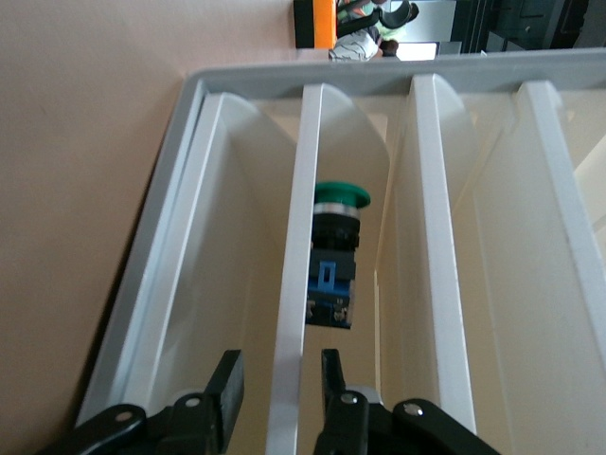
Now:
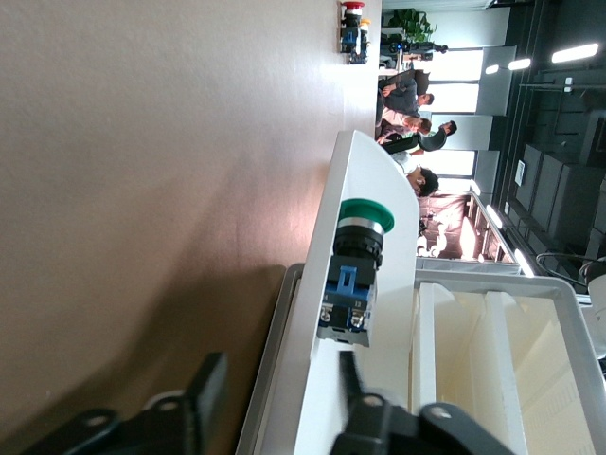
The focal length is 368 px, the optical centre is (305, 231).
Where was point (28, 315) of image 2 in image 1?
out of view
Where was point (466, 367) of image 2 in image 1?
[470, 221]
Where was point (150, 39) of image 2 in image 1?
out of view
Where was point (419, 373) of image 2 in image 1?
[421, 210]
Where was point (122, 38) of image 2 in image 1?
out of view
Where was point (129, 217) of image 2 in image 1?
out of view
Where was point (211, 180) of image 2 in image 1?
out of view
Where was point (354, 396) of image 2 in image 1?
on the gripper
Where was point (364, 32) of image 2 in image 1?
out of view
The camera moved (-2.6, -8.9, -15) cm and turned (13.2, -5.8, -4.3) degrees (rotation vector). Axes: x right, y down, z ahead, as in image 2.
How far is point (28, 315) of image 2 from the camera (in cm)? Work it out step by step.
Same point in image 1: out of view, so can't triangulate
Depth ≈ 12.2 cm
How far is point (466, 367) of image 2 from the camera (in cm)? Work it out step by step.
Same point in image 1: (470, 221)
Lens distortion: small
Corrected for the turn = (470, 221) rotated by (-13.2, 5.8, 4.3) degrees = (519, 324)
Disparity in x = 519 - 466 = 53 px
Pixels from centre = 519 - 305 = 214 px
Depth = (focal length × move right - pixels from centre × move ahead) / disparity = (368 × (-2.6) - 214 × (-15)) / 53 = (-956.8 - (-3210)) / 53 = 2253.2 / 53 = 42.5 cm
